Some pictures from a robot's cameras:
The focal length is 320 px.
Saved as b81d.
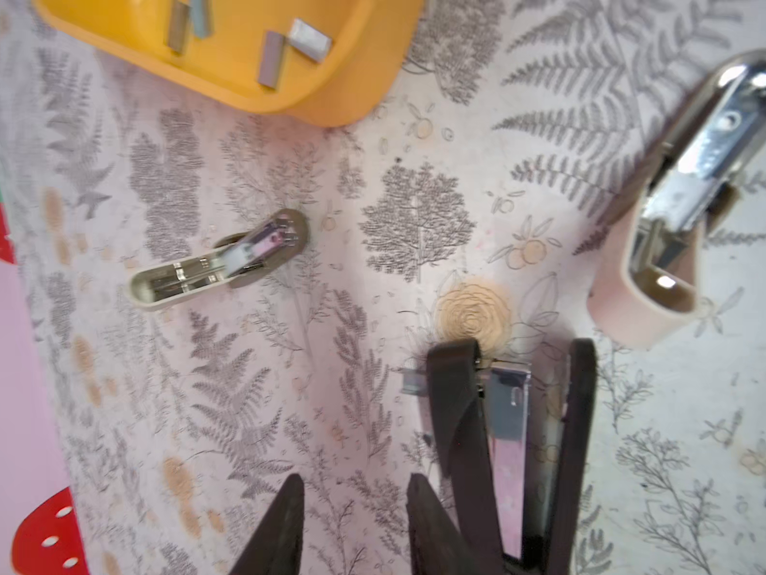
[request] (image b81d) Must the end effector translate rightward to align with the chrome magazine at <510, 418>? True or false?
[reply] True
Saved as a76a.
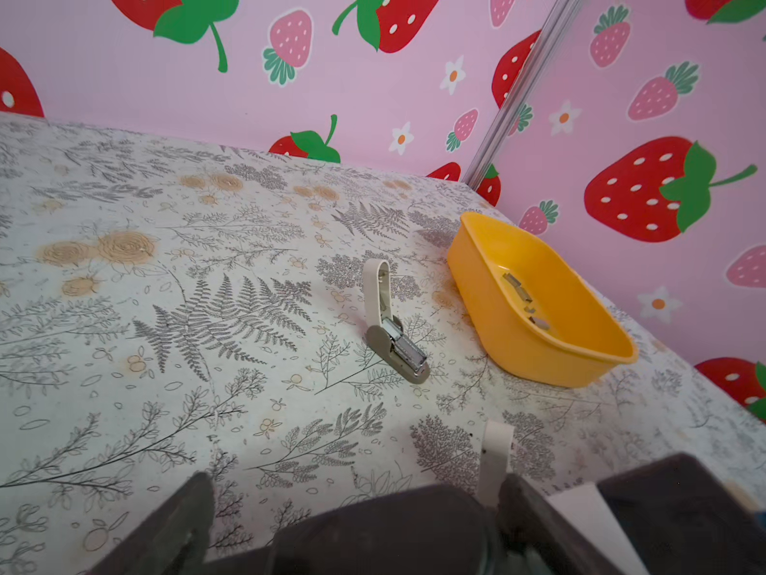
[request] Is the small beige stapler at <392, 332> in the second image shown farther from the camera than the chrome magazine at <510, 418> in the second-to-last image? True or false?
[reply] True
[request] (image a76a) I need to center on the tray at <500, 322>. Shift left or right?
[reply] Right
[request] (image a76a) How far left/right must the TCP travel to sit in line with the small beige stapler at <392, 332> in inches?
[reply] Right 1.3 in
